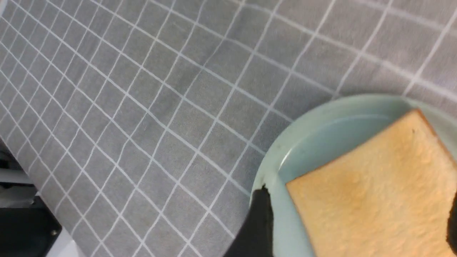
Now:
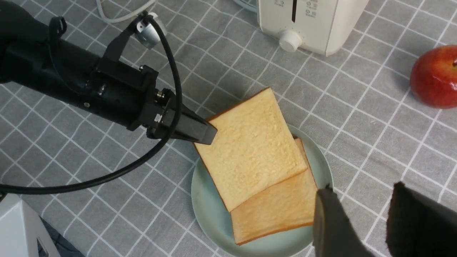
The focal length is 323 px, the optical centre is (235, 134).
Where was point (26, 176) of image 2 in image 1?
[76, 212]
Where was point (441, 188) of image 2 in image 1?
out of view
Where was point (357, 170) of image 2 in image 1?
out of view
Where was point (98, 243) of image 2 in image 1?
out of view
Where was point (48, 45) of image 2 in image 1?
moved
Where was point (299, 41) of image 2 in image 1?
out of view
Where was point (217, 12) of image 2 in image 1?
out of view
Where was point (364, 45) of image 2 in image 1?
out of view
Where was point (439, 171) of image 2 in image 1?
out of view
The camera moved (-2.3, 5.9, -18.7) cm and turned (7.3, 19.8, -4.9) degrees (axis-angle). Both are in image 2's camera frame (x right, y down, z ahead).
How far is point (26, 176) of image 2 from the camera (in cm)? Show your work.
Same point in image 1: (76, 212)
Lens distortion: small
With the camera's turn undone = (76, 212) rotated by (-7.3, -19.8, 4.9) degrees = (-124, 264)
Parallax in x = -124 - 26 = -150 px
Pixels from centre = -124 - 235 = -359 px
Depth = (focal length * move right - pixels from centre * move ahead) / parallax = (323 * (-2.3) - (-359) * (-18.7)) / (-150) = (-742.9 - 6713.3) / (-150) = -7456.2 / (-150) = 49.7 cm
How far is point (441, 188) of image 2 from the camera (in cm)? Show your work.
Same point in image 1: out of view, so can't triangulate
Depth by eye: about 41.2 cm
